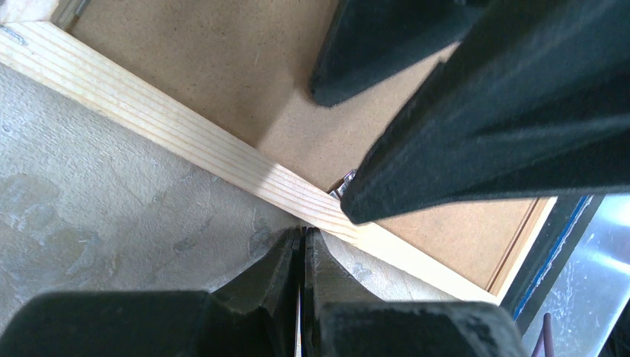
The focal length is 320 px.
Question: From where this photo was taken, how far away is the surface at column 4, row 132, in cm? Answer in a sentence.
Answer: The distance from the camera to the surface at column 4, row 132 is 9cm.

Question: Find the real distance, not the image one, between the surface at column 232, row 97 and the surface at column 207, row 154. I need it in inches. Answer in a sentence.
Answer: Measured point to point, the surface at column 232, row 97 and the surface at column 207, row 154 are 1in apart.

